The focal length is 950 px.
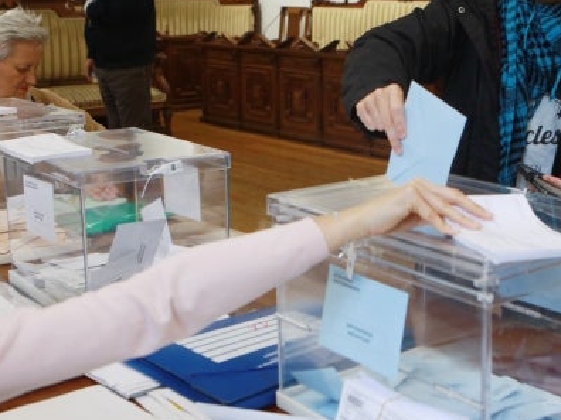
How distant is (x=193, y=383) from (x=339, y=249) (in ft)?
1.37

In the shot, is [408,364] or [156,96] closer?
[408,364]

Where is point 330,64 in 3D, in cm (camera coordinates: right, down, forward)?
(39, -113, 727)

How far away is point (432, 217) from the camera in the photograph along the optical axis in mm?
1196

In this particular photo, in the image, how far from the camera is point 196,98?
9522mm

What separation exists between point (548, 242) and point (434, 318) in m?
0.18

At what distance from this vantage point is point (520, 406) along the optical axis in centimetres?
122

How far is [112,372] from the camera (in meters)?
1.62

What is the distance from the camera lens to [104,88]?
5.69 metres

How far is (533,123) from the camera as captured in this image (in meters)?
1.80

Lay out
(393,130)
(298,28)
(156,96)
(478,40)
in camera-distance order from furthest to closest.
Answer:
(298,28) > (156,96) > (478,40) > (393,130)

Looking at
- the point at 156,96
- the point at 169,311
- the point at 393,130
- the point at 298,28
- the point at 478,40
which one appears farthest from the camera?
the point at 298,28

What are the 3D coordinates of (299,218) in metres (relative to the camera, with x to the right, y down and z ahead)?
(0.03, 0.01, 1.40)

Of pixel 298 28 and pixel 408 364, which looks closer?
pixel 408 364

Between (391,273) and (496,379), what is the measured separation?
0.19 metres

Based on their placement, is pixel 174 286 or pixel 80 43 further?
pixel 80 43

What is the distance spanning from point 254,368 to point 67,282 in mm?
613

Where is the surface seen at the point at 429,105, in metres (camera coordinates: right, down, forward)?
(0.21, -0.15, 1.31)

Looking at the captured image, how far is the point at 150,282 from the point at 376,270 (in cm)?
30

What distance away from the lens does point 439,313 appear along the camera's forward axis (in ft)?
3.92

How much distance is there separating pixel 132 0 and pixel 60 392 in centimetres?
413

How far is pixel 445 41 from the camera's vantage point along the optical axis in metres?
1.83

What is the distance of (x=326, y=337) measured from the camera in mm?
1295
